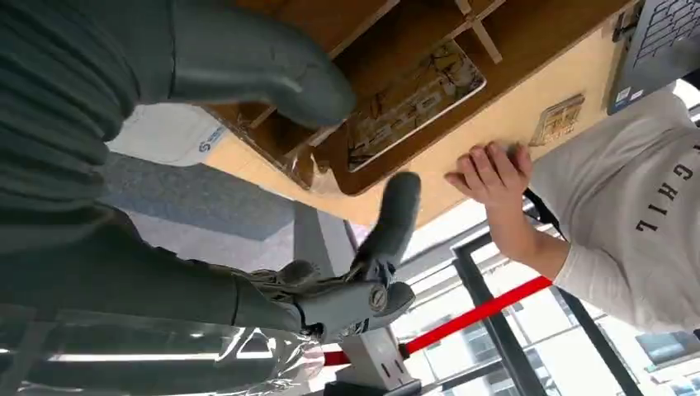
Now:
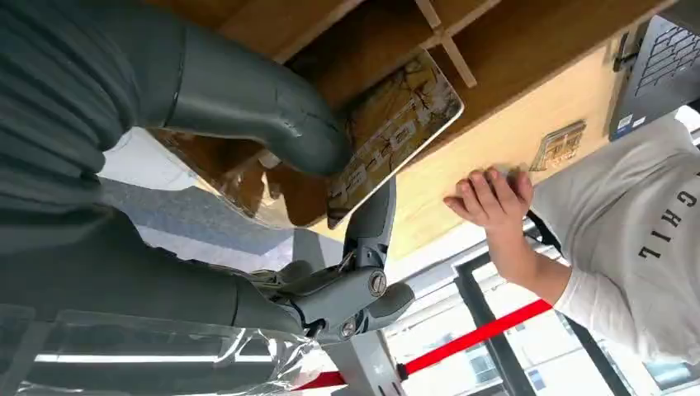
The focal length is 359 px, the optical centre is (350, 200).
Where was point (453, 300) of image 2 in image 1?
[452, 282]
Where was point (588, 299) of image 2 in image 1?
[586, 273]
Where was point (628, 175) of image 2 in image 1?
[626, 149]
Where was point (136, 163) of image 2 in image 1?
[149, 138]
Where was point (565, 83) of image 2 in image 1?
[564, 55]
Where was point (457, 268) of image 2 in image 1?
[456, 250]
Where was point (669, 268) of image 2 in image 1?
[666, 241]
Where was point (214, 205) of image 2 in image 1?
[214, 191]
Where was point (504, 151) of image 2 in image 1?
[505, 126]
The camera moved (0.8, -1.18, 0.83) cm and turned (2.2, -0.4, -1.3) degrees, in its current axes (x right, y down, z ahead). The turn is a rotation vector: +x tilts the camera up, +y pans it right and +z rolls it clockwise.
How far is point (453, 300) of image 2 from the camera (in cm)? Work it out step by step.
Match in image 1: (452, 282)
Lens distortion: small
Without the rotation = (452, 282) rotated by (-2.2, 0.4, 1.3) degrees = (454, 299)
Disparity in x = 454 - 453 = 1 px, too small to triangulate
Estimated depth ≈ 381.7 cm
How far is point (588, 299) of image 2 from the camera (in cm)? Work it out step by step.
Match in image 1: (586, 273)
Lens distortion: small
Without the rotation = (586, 273) rotated by (-2.2, 0.4, 1.3) degrees = (590, 293)
Disparity in y = 293 - 299 = -6 px, too small to triangulate
Estimated depth ≈ 67.2 cm
